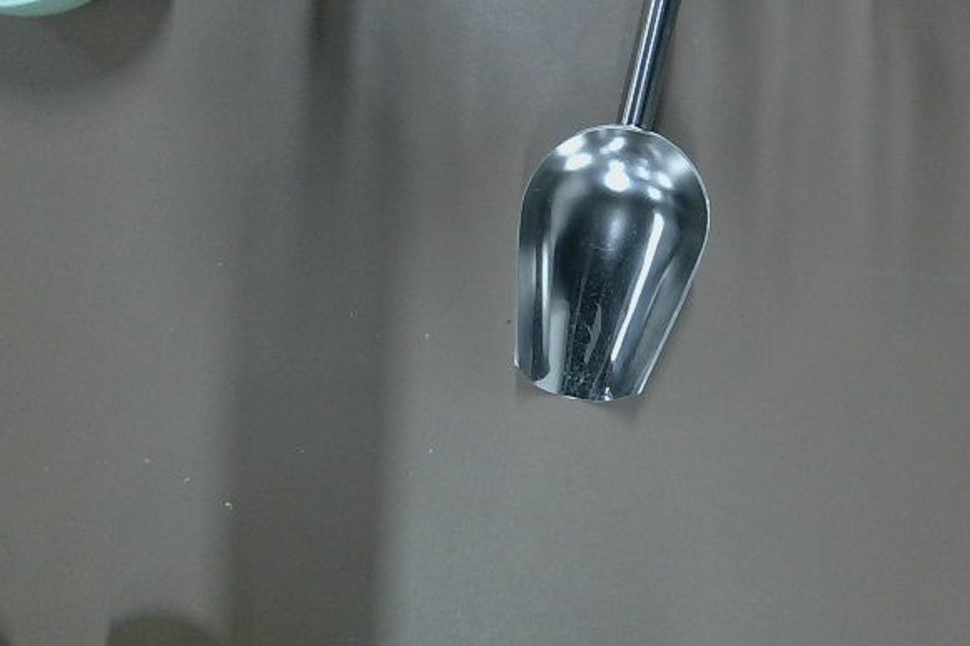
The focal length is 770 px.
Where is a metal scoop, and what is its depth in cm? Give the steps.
Position in the image: (613, 219)
Opposite edges: (558, 147), (706, 199)
Size in the image = √((706 - 558)² + (199 - 147)²) = 157 px
Actual size ≈ 8.1 cm
Depth = focal length × actual size / size in the image = 770 × 8.1 / 157 = 39.7 cm
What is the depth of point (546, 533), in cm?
43.2
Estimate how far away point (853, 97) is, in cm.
44.4
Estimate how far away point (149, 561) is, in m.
0.424
